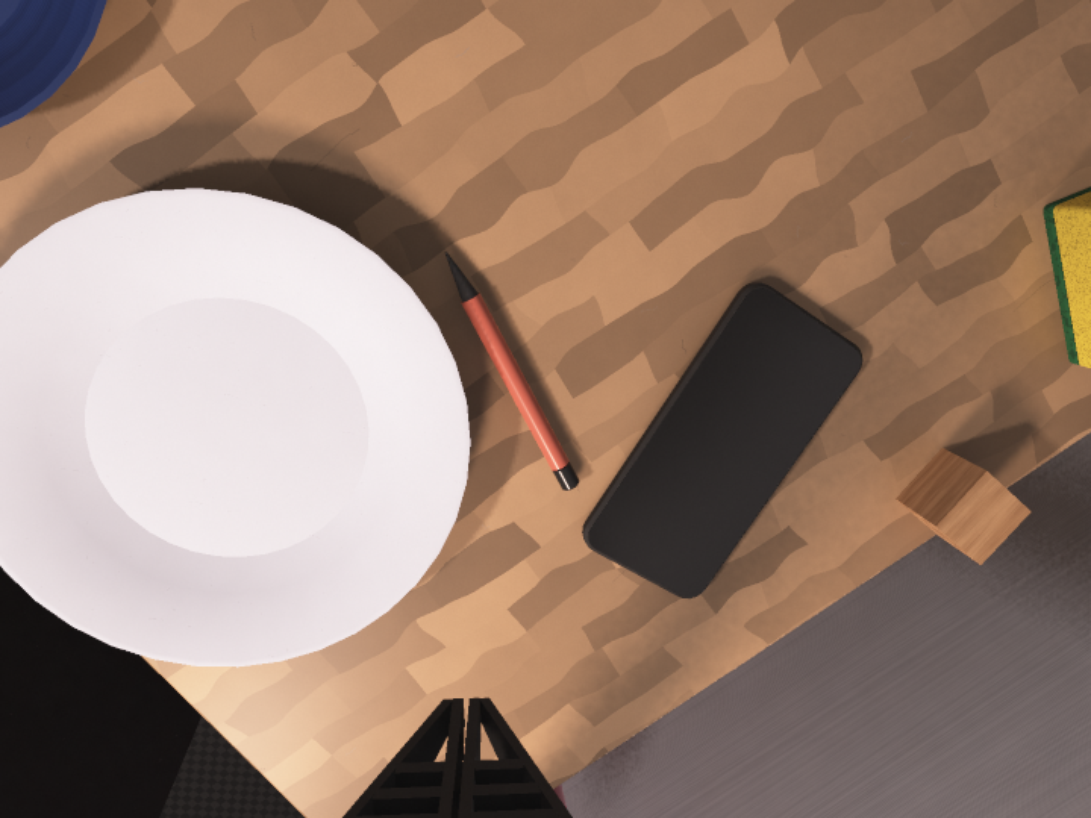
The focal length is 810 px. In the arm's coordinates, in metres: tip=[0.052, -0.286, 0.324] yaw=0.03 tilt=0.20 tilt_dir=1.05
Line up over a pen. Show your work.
Pen: at (514, 379)
Where the gripper would land: (440, 367)
Offset right in the picture ≈ 0.034 m
Offset up in the picture ≈ -0.010 m
Picture right, in the arm's axes = (cos(yaw), sin(yaw)) = (cos(0.03), sin(0.03)) = (1.000, 0.030)
Picture up, in the arm's axes = (-sin(yaw), cos(yaw)) = (-0.030, 1.000)
Move = offset right * picture right + offset up * picture up = 0.034 * (1.000, 0.030) + (-0.010) * (-0.030, 1.000) = (0.034, -0.009) m
Goal = tip + move = (0.052, -0.286) + (0.034, -0.009) = (0.086, -0.295) m
Length of the move = sqrt(0.034^2 + (-0.009)^2) = 0.035 m
Already lined up (within 0.02 m)? 0.035 >= 0.02, so no
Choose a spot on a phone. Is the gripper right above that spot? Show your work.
Phone: at (722, 441)
Where the gripper would land: (440, 367)
Offset right in the picture ≈ 0.138 m
Offset up in the picture ≈ -0.047 m
Picture right, in the arm's axes = (cos(yaw), sin(yaw)) = (cos(0.03), sin(0.03)) = (1.000, 0.030)
Picture up, in the arm's axes = (-sin(yaw), cos(yaw)) = (-0.030, 1.000)
Move = offset right * picture right + offset up * picture up = 0.138 * (1.000, 0.030) + (-0.047) * (-0.030, 1.000) = (0.139, -0.043) m
Goal = tip + move = (0.052, -0.286) + (0.139, -0.043) = (0.191, -0.329) m
Length of the move = sqrt(0.139^2 + (-0.043)^2) = 0.145 m
Lined up (within 0.02 m)? 0.145 >= 0.02, so no
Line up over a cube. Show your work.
Cube: at (962, 505)
Where the gripper would land: (440, 367)
Offset right in the picture ≈ 0.253 m
Offset up in the picture ≈ -0.079 m
Picture right, in the arm's axes = (cos(yaw), sin(yaw)) = (cos(0.03), sin(0.03)) = (1.000, 0.030)
Picture up, in the arm's axes = (-sin(yaw), cos(yaw)) = (-0.030, 1.000)
Move = offset right * picture right + offset up * picture up = 0.253 * (1.000, 0.030) + (-0.079) * (-0.030, 1.000) = (0.255, -0.071) m
Goal = tip + move = (0.052, -0.286) + (0.255, -0.071) = (0.307, -0.357) m
Length of the move = sqrt(0.255^2 + (-0.071)^2) = 0.265 m
Already lined up (within 0.02 m)? 0.265 >= 0.02, so no
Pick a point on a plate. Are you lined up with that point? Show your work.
Plate: at (220, 427)
Where the gripper would land: (440, 367)
Offset right in the picture ≈ -0.102 m
Offset up in the picture ≈ -0.028 m
Picture right, in the arm's axes = (cos(yaw), sin(yaw)) = (cos(0.03), sin(0.03)) = (1.000, 0.030)
Picture up, in the arm's axes = (-sin(yaw), cos(yaw)) = (-0.030, 1.000)
Move = offset right * picture right + offset up * picture up = -0.102 * (1.000, 0.030) + (-0.028) * (-0.030, 1.000) = (-0.101, -0.031) m
Goal = tip + move = (0.052, -0.286) + (-0.101, -0.031) = (-0.049, -0.317) m
Length of the move = sqrt((-0.101)^2 + (-0.031)^2) = 0.106 m
Lined up (within 0.02 m)? 0.106 >= 0.02, so no
